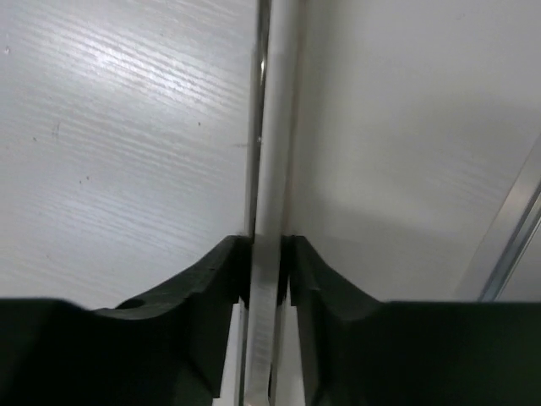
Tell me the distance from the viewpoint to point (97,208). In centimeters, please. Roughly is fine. 15 centimeters.
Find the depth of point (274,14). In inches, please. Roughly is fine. 5 inches.
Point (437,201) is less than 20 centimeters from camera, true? Yes.
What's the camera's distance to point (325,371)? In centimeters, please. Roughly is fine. 6 centimeters.
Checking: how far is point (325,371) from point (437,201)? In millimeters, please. 105 millimeters.
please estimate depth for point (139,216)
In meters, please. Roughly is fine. 0.15 meters.
